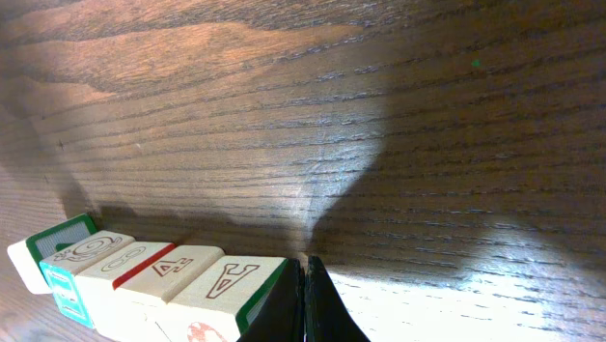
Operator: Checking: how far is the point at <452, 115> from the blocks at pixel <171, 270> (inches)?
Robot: About 4.1 in
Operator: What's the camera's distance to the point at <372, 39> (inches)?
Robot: About 2.9 in
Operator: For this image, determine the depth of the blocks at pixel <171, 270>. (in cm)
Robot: About 11.3 cm
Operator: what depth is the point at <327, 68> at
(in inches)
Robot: About 3.1 in
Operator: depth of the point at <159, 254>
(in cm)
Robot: About 12.9 cm
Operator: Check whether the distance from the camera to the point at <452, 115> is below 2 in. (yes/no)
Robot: No
